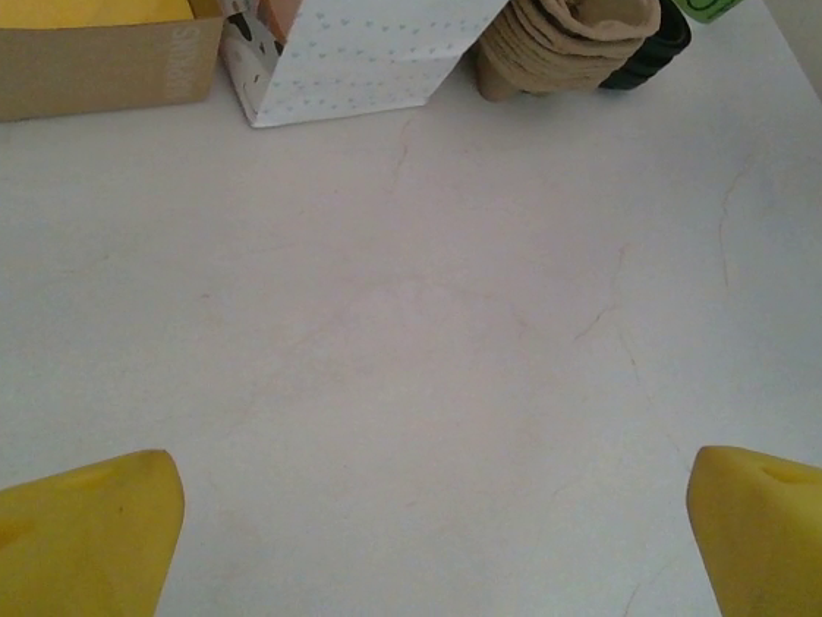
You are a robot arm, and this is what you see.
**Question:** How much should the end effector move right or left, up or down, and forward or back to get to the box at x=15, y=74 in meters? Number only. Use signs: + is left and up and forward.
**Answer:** (+0.158, +0.043, +0.156)

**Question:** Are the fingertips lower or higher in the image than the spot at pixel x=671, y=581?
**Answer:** higher

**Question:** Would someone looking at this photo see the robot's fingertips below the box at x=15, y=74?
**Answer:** yes

